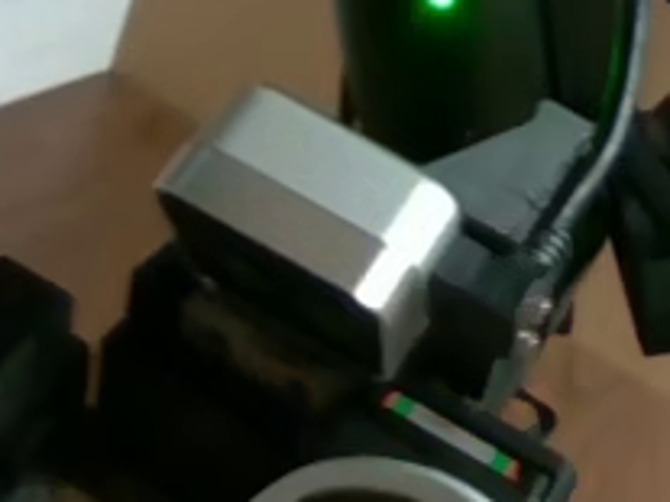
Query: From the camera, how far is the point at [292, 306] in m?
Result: 0.199
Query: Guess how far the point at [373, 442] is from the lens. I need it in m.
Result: 0.218
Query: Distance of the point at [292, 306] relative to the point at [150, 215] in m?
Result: 0.755
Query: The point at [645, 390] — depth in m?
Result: 1.014
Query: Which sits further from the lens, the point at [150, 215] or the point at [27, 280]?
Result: point at [150, 215]
